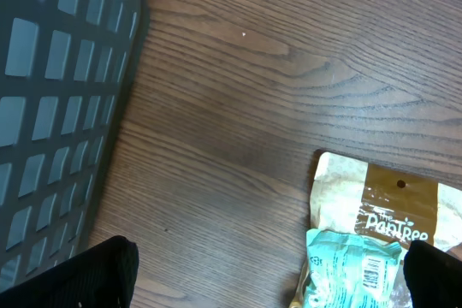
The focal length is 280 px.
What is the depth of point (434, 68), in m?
0.250
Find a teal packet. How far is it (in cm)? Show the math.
Location: (354, 264)
Opposite edges: (310, 268), (396, 272)
Size in the image = sqrt((396 - 310)**2 + (272 - 268)**2) = 86 px
Actual size ~ 7.3 cm
Distance = focal length * actual size / size in the image = 280 * 7.3 / 86 = 23.8 cm
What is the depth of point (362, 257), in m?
0.235
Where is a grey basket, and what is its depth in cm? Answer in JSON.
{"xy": [63, 48], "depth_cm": 14.9}
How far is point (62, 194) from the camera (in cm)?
20.3
